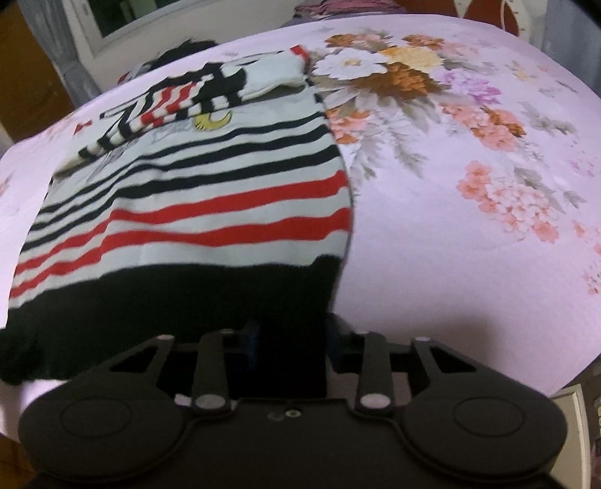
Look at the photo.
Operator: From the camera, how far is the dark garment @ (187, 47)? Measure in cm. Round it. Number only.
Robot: 109
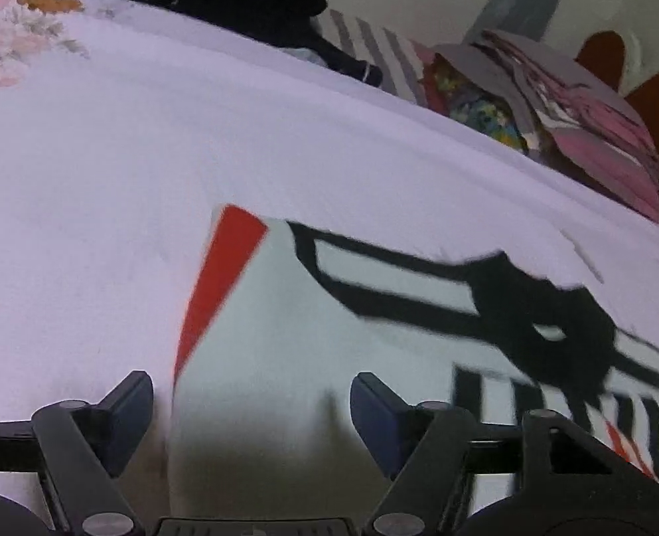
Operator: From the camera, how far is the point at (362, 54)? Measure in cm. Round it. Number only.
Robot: 132
